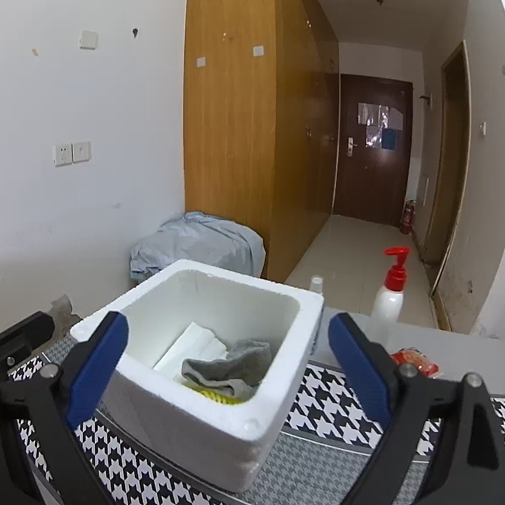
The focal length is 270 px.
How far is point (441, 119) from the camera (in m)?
1.812
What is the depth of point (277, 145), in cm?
132.2
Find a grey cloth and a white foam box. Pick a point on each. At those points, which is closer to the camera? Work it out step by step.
Grey cloth: pixel (199, 237), depth ≈ 141.8 cm
White foam box: pixel (223, 444), depth ≈ 13.3 cm
Comparison: 13.3 < 141.8
Closer to the camera: white foam box
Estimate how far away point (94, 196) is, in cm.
111.3
